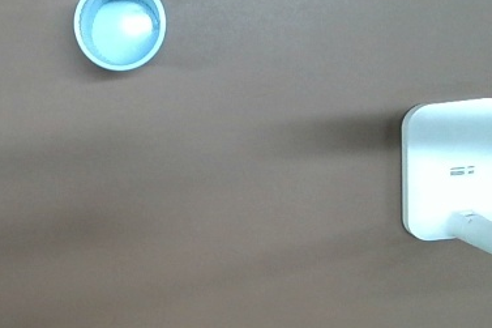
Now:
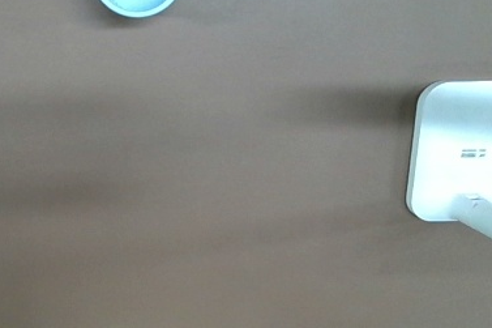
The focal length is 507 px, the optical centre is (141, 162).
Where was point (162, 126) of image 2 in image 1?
[158, 169]
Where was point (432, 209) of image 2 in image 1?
[429, 229]
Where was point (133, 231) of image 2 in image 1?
[139, 274]
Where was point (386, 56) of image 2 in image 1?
[366, 85]
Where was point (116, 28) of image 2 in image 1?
[106, 80]
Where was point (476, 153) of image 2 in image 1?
[465, 170]
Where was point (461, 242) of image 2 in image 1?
[463, 259]
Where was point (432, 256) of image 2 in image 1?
[436, 275]
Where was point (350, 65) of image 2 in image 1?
[332, 97]
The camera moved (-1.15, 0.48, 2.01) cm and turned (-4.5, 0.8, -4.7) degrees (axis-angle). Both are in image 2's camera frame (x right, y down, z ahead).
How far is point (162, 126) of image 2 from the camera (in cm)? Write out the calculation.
In image 1: (158, 169)
Lens distortion: small
Corrected for the turn = (158, 169) rotated by (4.5, -0.8, 4.7) degrees = (152, 130)
Parallax in x = 152 - 162 = -10 px
Pixels from centre = 152 - 141 = 11 px
Depth = (focal length · move right - pixels from centre · move ahead) / parallax = (507 · (-1.15) - 11 · 2.01) / (-10) = (-583.05 - 22.11) / (-10) = -605.16 / (-10) = 60.5 cm
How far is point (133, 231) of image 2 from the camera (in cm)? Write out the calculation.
In image 1: (139, 274)
Lens distortion: small
Corrected for the turn = (139, 274) rotated by (4.5, -0.8, 4.7) degrees = (125, 232)
Parallax in x = 125 - 133 = -8 px, too small to triangulate
Estimated depth ≈ 63.8 cm
